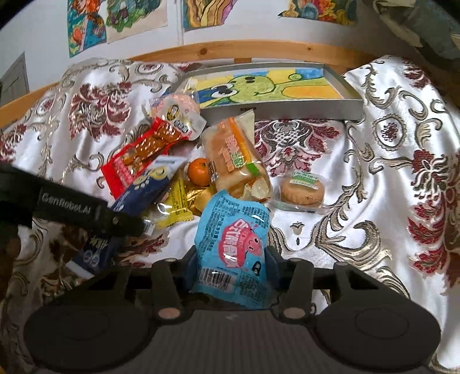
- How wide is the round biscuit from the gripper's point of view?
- 1.9 inches
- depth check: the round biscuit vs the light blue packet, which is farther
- the round biscuit
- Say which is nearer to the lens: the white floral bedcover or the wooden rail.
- the white floral bedcover
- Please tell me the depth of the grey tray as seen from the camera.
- 11.4 inches
